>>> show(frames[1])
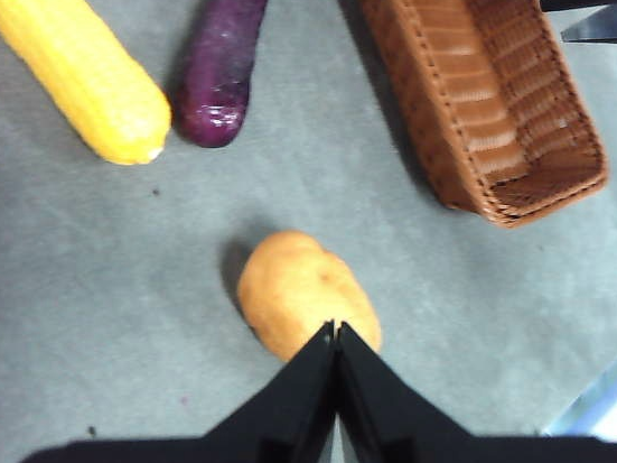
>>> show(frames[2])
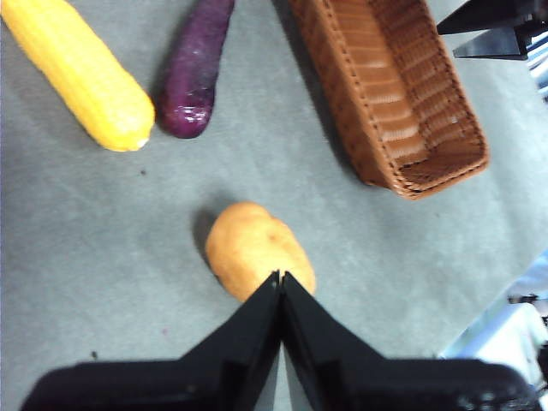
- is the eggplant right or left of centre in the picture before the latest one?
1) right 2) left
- 2) left
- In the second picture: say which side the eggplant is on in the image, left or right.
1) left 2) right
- 1) left
